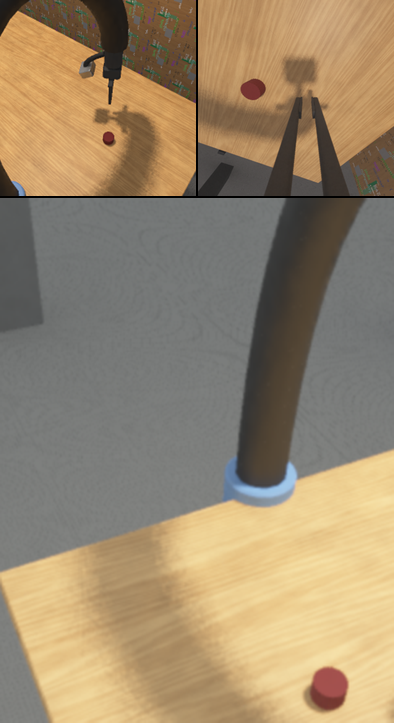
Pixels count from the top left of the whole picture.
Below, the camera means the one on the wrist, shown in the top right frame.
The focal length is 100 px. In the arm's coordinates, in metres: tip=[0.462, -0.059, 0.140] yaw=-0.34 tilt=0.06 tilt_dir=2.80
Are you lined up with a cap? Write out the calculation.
Cap: at (253, 89)
Spot straight below the gripper: (308, 83)
Gap right in the picture ≈ -0.094 m
Gap up in the picture ≈ -0.005 m
Picture right, in the arm's axes = (cos(yaw), sin(yaw)) = (cos(-0.34), sin(-0.34)) = (0.943, -0.333)
Picture up, in the arm's axes = (-sin(yaw), cos(yaw)) = (0.333, 0.943)
Move = gap right × picture right + gap up × picture up = -0.094 × (0.943, -0.333) + (-0.005) × (0.333, 0.943) = (-0.090, 0.027) m
New position = tip + move = (0.462, -0.059) + (-0.090, 0.027) = (0.372, -0.032) m
Distance to move = √((-0.090)² + 0.027²) = 0.094 m
Lined up (within 0.02 m)? 0.094 ≥ 0.02, so no
